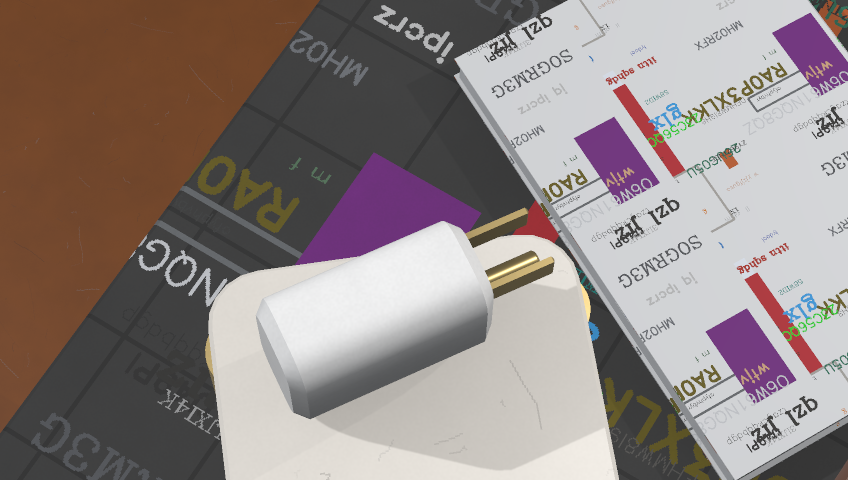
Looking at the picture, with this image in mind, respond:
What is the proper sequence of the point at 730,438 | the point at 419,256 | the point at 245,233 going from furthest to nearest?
the point at 245,233
the point at 730,438
the point at 419,256

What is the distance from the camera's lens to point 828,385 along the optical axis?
0.745 metres

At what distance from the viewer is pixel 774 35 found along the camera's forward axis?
80.4 centimetres

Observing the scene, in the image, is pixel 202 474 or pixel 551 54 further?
pixel 551 54

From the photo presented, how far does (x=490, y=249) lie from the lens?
459 mm

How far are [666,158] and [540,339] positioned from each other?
343 millimetres

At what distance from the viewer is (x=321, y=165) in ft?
2.615

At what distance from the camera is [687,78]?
2.611 ft

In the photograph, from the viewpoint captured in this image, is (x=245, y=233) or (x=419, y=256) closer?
(x=419, y=256)

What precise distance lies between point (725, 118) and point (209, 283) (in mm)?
212

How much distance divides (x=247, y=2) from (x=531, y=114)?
1001mm

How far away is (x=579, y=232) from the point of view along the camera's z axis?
76.9cm

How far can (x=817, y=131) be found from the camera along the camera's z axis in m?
0.787

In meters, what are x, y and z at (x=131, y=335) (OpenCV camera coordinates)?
(-0.112, 0.036, 0.768)

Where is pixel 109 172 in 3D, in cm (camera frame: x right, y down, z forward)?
(-26.5, -5.7, 169.3)

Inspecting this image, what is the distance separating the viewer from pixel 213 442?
75.1cm

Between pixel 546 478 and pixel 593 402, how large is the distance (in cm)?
2.1

